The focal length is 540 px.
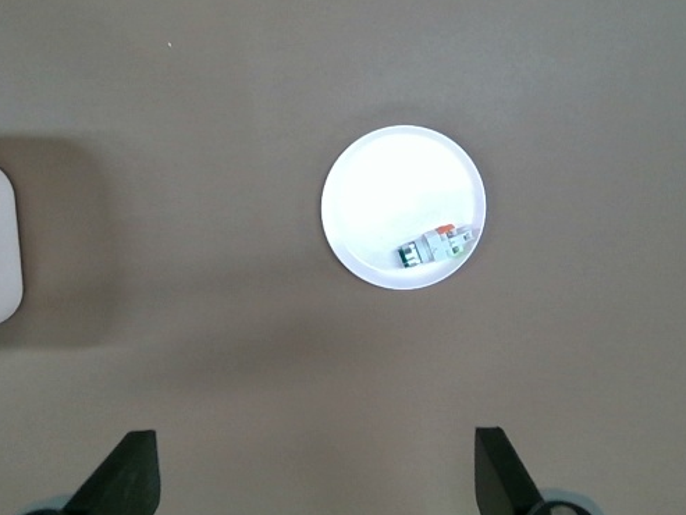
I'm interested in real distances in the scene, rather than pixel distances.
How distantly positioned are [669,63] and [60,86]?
68.4 cm

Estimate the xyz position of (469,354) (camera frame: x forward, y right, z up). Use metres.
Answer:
(0.646, 0.152, -0.116)

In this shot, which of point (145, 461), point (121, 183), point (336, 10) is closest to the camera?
point (145, 461)

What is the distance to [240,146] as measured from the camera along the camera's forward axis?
61.4cm

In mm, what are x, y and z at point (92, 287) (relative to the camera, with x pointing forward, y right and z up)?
(650, -301, -36)

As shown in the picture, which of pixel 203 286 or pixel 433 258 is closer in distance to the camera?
pixel 433 258

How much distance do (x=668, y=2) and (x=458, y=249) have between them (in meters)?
0.353

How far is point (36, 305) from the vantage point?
0.657m

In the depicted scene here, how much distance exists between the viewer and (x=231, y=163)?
61.8 cm

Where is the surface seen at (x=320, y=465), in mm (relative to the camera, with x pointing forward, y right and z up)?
(680, -28, -260)

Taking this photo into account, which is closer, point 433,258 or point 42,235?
point 433,258

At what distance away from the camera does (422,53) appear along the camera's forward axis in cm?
58.7

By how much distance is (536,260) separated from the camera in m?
0.623

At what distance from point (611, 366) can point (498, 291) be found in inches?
6.59

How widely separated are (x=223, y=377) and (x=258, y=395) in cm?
4.8

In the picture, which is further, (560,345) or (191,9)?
(560,345)

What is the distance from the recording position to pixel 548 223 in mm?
615

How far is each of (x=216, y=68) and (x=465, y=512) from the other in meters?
0.617

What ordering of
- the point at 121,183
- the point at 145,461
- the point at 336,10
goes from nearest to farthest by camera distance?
1. the point at 145,461
2. the point at 336,10
3. the point at 121,183

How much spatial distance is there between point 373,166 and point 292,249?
5.31 inches

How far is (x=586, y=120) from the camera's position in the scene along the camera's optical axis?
1.944ft

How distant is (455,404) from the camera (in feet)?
2.159

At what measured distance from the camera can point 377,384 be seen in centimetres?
65.8
